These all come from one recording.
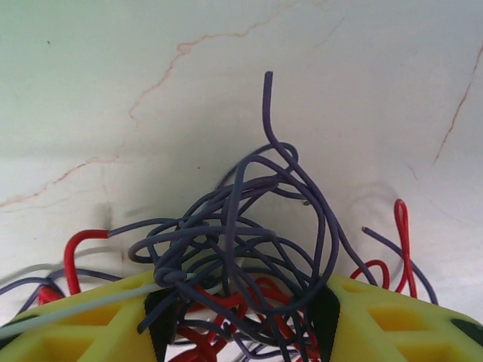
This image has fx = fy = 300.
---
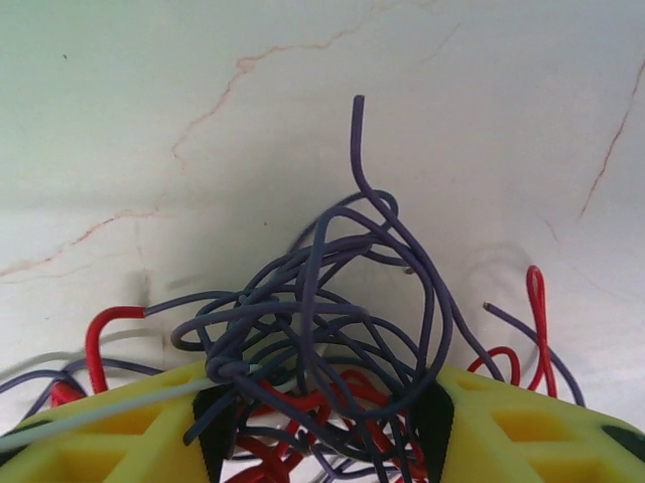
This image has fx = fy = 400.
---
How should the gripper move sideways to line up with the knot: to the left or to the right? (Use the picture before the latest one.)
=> Left
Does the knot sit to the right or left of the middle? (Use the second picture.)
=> Left
